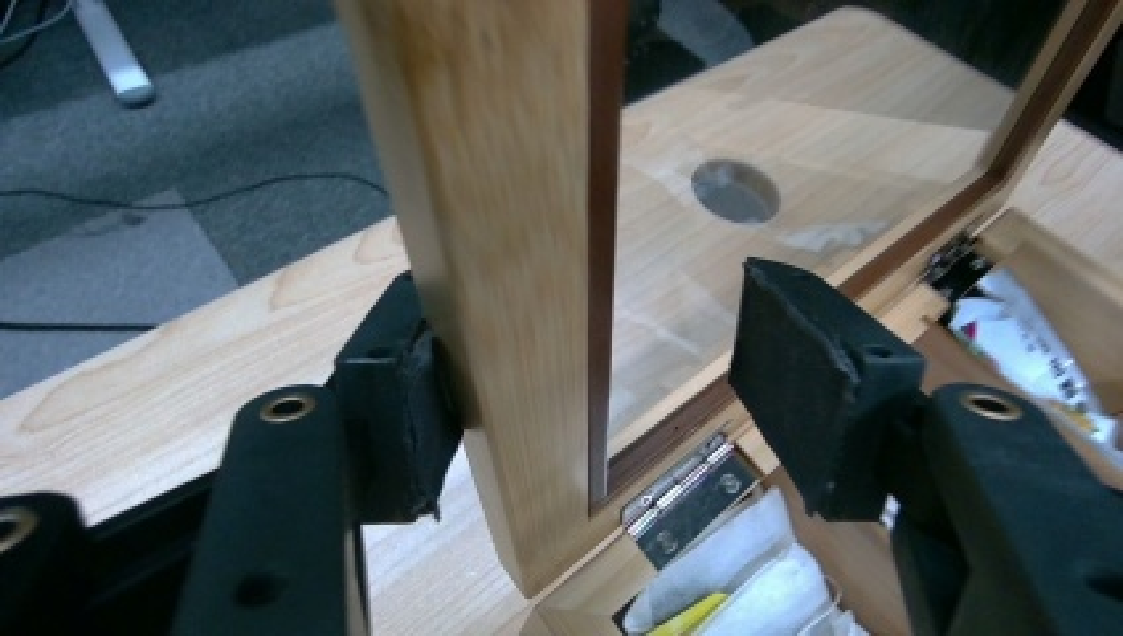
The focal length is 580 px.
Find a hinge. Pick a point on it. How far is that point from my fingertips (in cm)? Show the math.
Where the fingertips would meet: pixel (612, 328), depth ~ 11.2 cm
Hinge: pixel (679, 504), depth ~ 14.3 cm
Ahead = object depth - fingertip depth = 14.3 - 11.2 = 3.1 cm
Right of the fingertips ~ 1.9 cm
Down from the fingertips ~ 4.4 cm
Straight-line distance = sqrt(ahead**2 + right**2 + down**2) = sqrt(3.1**2 + 1.9**2 + 4.4**2) = 5.7 cm
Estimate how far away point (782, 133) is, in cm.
35.0
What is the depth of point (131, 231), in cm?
104.3
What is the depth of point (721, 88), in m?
0.37
